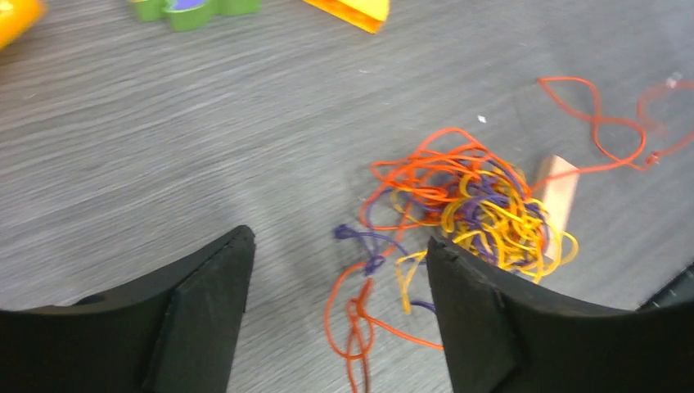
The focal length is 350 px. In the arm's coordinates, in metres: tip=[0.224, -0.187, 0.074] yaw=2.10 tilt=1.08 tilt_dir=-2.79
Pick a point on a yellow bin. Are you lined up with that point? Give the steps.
Yellow bin: at (22, 20)
Going straight down, the gripper lands at: (308, 247)
Gap right in the picture: about -0.136 m
Gap up in the picture: about 0.096 m
Picture right, in the arm's axes = (cos(yaw), sin(yaw)) = (cos(2.10), sin(2.10)) = (-0.505, 0.863)
Picture up, in the arm's axes = (-sin(yaw), cos(yaw)) = (-0.863, -0.505)
Move = gap right * picture right + gap up * picture up = -0.136 * (-0.505, 0.863) + 0.096 * (-0.863, -0.505) = (-0.014, -0.166) m
Target = tip + move = (0.224, -0.187) + (-0.014, -0.166) = (0.210, -0.353) m
Length of the move = sqrt((-0.014)^2 + (-0.166)^2) = 0.167 m
Lined up (within 0.02 m)? 0.167 >= 0.02, so no
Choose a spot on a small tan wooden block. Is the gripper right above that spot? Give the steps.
Small tan wooden block: at (555, 194)
Going straight down, the gripper lands at: (308, 247)
Gap right in the picture: about 0.179 m
Gap up in the picture: about 0.038 m
Picture right, in the arm's axes = (cos(yaw), sin(yaw)) = (cos(2.10), sin(2.10)) = (-0.505, 0.863)
Picture up, in the arm's axes = (-sin(yaw), cos(yaw)) = (-0.863, -0.505)
Move = gap right * picture right + gap up * picture up = 0.179 * (-0.505, 0.863) + 0.038 * (-0.863, -0.505) = (-0.123, 0.135) m
Target = tip + move = (0.224, -0.187) + (-0.123, 0.135) = (0.101, -0.052) m
Length of the move = sqrt((-0.123)^2 + 0.135^2) = 0.183 m
Lined up (within 0.02 m)? 0.183 >= 0.02, so no
